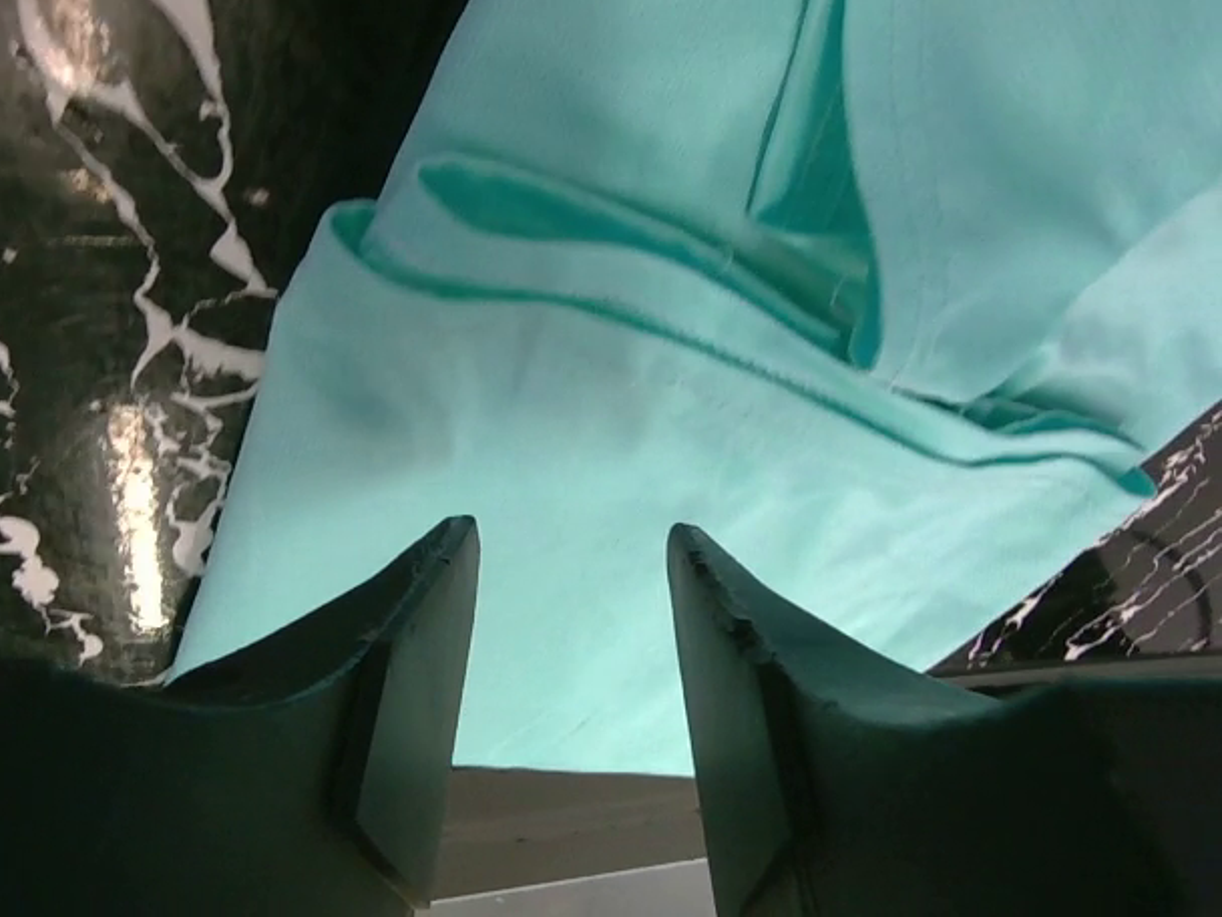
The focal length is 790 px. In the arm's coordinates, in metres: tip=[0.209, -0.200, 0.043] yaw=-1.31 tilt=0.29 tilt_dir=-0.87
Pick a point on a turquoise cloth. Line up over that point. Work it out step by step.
Turquoise cloth: at (808, 254)
Where the gripper would land: (546, 464)
Gap right in the image ≈ 0.049 m
Gap up in the image ≈ 0.044 m
Image right, in the arm's axes = (cos(yaw), sin(yaw)) = (cos(-1.31), sin(-1.31)) = (0.258, -0.966)
Image up, in the arm's axes = (-sin(yaw), cos(yaw)) = (0.966, 0.258)
Move = gap right * image right + gap up * image up = 0.049 * (0.258, -0.966) + 0.044 * (0.966, 0.258) = (0.055, -0.036) m
Target = tip + move = (0.209, -0.200) + (0.055, -0.036) = (0.264, -0.236) m
Length of the move = sqrt(0.055^2 + (-0.036)^2) = 0.066 m
Lined up before the move (within 0.02 m)? 0.066 >= 0.02, so no
